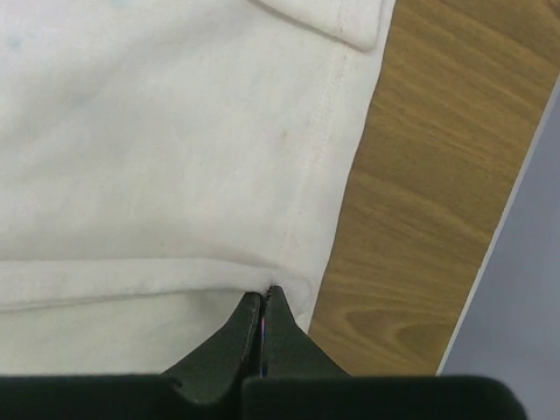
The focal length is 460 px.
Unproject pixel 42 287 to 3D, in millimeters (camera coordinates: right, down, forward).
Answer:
(-82, 27, 157)

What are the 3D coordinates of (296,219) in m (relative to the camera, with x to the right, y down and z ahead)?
(0.007, 0.004, 0.187)

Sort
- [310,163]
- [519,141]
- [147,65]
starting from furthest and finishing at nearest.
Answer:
[519,141]
[310,163]
[147,65]

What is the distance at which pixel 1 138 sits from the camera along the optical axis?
0.15 metres

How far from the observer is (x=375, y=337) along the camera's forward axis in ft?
0.67

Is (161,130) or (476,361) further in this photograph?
(476,361)

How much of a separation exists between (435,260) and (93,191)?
5.83 inches

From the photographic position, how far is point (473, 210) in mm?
212

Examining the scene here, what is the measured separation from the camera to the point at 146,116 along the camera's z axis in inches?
6.58

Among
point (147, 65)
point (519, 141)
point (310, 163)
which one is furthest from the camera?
point (519, 141)

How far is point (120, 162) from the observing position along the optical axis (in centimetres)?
16.6

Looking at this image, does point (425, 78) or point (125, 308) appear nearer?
point (125, 308)

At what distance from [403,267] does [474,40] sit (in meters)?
0.10

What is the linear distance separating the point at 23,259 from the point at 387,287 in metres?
0.14

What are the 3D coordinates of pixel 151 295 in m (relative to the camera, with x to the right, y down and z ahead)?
(-0.048, 0.032, 0.170)

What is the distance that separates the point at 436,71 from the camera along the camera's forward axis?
0.657ft

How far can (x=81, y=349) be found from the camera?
16.3 cm

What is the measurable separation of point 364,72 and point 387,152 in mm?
34

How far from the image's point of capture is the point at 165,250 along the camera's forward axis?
172 mm

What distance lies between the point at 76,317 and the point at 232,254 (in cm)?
6.1

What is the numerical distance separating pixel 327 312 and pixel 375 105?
89 mm

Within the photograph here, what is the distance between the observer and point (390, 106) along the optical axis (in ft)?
0.64
